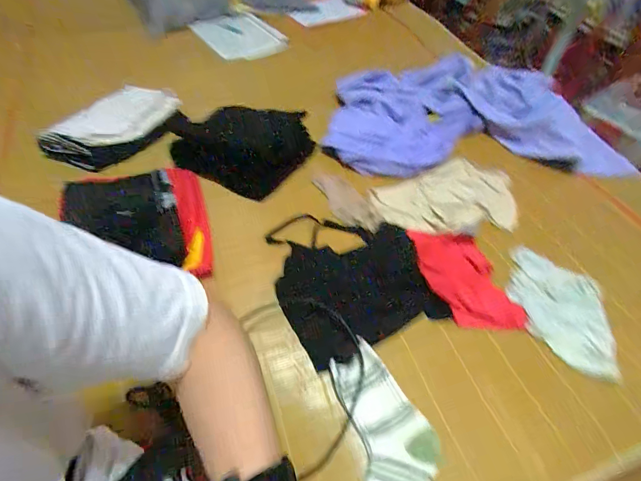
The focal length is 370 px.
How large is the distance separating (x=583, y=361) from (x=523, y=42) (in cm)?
164.2

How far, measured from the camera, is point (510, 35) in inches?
64.68

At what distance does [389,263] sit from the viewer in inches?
24.30

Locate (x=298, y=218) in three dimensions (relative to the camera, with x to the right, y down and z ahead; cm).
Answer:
(-4.1, -4.1, 69.7)

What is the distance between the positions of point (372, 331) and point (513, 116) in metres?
0.679

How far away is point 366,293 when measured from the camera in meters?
0.598

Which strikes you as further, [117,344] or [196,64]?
[196,64]

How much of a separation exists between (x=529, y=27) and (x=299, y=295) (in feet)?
5.571

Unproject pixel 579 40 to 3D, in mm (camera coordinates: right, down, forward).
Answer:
(1112, -857, 1571)

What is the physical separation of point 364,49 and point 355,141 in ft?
3.062

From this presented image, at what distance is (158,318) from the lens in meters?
0.265

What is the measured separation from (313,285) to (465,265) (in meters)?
0.261

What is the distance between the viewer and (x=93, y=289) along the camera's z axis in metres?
0.230

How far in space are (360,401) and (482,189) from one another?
506 mm

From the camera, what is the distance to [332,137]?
2.724 feet

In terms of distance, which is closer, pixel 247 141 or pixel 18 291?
pixel 18 291

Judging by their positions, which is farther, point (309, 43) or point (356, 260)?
point (309, 43)

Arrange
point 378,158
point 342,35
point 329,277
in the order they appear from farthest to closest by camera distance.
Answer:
point 342,35 > point 378,158 > point 329,277

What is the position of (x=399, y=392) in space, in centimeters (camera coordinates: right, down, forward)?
(10.6, 20.3, 48.9)

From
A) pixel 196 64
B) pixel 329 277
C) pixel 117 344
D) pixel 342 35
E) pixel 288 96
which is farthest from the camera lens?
pixel 288 96

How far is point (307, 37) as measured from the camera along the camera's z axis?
1.434 meters

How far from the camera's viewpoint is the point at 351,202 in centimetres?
71.3

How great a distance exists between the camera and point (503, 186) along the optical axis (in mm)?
783
